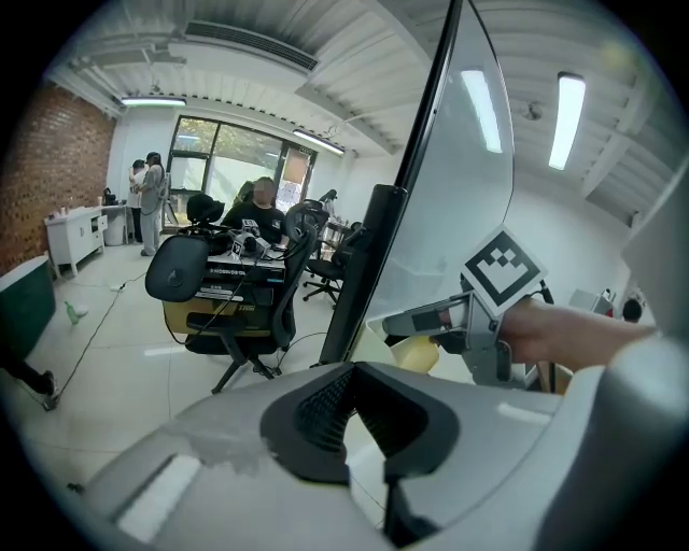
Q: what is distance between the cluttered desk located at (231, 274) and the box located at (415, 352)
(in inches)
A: about 26.7 inches
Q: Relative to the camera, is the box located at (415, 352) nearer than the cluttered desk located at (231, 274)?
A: yes
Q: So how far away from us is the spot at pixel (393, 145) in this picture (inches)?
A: about 122.3 inches
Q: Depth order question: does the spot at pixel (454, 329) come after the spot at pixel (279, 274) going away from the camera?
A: no
